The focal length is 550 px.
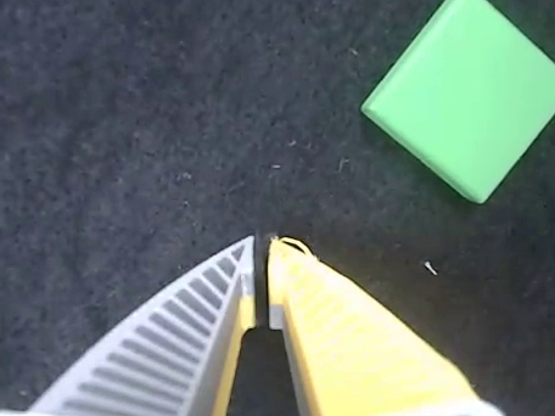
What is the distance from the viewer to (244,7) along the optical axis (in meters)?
0.121

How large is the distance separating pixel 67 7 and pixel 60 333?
0.073m

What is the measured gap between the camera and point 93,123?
123 mm

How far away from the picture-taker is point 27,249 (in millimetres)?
127

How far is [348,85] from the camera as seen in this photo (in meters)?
0.125

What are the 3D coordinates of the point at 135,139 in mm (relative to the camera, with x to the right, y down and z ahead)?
(-32, -15, 124)

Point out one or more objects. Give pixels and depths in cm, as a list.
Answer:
- green square [469, 93]: 12.0 cm

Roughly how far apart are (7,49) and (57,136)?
21 millimetres

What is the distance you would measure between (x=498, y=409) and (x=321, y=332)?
69 millimetres

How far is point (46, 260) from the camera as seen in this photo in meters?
0.127

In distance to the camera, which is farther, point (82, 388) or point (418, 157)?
point (418, 157)

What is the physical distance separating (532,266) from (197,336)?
0.280 feet

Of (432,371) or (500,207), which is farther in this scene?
(500,207)

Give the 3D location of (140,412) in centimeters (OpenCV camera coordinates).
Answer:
(-1.9, 2.9, 8.2)

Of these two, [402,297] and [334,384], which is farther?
[402,297]

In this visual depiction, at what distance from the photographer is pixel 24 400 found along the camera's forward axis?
0.433 feet

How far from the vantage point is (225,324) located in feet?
0.341

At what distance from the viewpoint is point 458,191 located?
13.1cm
